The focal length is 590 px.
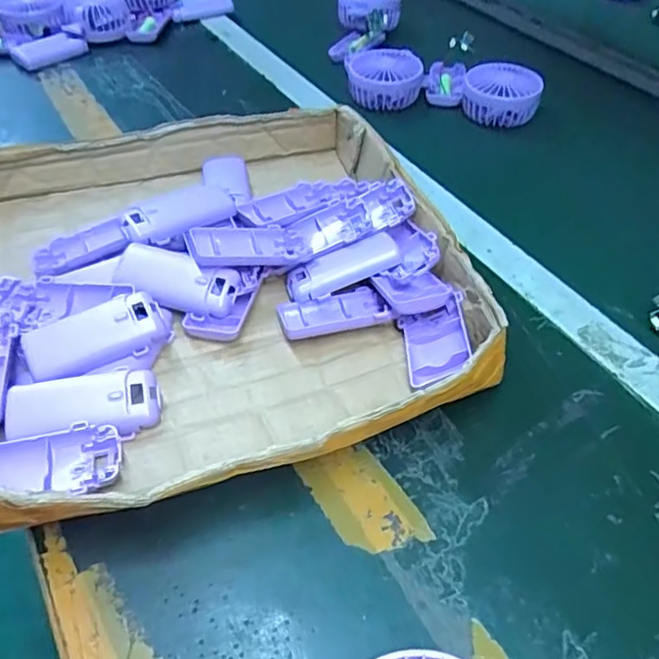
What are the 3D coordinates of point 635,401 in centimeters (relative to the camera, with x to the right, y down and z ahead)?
(22.1, 5.2, 42.3)

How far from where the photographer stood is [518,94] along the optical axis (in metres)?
0.671

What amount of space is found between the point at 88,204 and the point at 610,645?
1.769 feet

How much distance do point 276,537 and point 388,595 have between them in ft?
0.240

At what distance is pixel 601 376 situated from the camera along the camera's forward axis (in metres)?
0.437

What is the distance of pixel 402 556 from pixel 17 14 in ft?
2.914

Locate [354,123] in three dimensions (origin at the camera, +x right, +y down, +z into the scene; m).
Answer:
(0.025, -0.202, 0.573)

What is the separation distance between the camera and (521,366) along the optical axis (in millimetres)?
439

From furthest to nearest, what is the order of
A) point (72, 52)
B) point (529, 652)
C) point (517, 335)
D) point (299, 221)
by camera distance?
point (72, 52)
point (299, 221)
point (517, 335)
point (529, 652)

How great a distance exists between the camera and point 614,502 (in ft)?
1.218

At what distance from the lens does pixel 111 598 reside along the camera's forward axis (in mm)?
325

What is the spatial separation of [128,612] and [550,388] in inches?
12.33

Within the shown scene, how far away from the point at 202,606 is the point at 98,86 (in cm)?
69.1

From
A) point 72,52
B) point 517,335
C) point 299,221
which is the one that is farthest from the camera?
point 72,52

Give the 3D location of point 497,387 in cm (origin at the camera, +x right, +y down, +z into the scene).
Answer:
(12.3, 4.3, 42.7)

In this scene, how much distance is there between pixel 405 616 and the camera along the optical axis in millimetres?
320

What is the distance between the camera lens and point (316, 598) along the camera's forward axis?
0.328m

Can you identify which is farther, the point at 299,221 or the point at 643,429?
the point at 299,221

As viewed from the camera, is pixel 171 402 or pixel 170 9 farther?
pixel 170 9

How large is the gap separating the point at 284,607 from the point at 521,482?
0.168 metres

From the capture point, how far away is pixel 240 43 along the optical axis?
86.4 centimetres

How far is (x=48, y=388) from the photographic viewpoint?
1.259ft
